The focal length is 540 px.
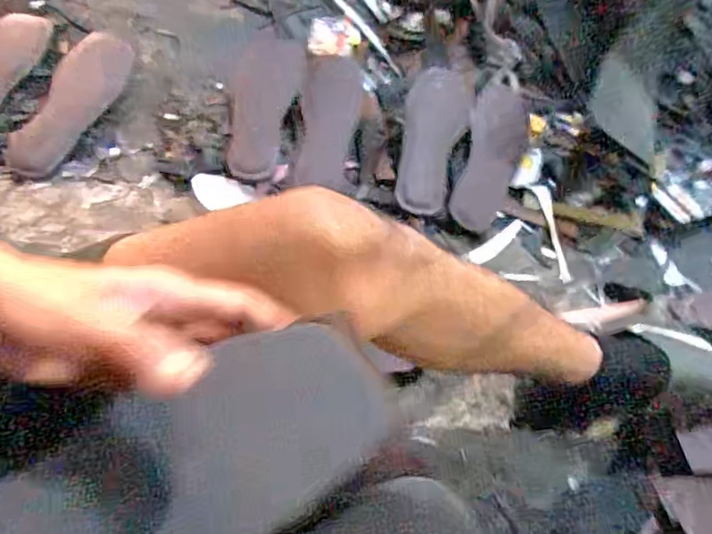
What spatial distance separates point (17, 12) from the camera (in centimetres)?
82.0

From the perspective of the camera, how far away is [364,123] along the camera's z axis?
791 mm

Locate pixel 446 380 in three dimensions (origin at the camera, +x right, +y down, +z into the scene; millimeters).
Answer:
(107, 134, 641)

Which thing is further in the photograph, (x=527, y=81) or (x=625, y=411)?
(x=527, y=81)

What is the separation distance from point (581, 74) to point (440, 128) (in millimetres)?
236

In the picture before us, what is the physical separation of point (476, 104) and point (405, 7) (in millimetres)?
237

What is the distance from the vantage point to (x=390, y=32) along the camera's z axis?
0.91 metres

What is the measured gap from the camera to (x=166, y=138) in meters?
0.78

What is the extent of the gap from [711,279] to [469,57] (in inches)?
18.60

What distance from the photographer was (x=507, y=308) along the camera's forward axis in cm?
44.6

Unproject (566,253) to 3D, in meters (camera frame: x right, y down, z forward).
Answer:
(0.295, -0.019, 0.765)

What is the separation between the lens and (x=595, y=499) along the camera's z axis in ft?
1.89

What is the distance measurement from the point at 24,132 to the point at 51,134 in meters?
0.03

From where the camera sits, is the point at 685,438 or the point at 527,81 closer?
the point at 685,438

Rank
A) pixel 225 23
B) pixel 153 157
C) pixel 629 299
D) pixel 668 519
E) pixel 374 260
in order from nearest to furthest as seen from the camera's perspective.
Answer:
pixel 374 260 → pixel 668 519 → pixel 629 299 → pixel 153 157 → pixel 225 23

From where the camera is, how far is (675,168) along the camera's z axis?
0.77 m

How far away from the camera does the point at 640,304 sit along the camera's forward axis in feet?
2.22

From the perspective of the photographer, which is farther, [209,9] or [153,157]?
[209,9]

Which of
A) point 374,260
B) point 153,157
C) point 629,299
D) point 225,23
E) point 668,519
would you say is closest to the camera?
point 374,260

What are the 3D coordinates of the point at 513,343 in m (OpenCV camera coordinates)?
(0.135, 0.065, 0.467)

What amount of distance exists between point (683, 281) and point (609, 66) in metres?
0.34

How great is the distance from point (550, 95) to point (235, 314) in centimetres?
69.8

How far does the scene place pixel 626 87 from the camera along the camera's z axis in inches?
31.97
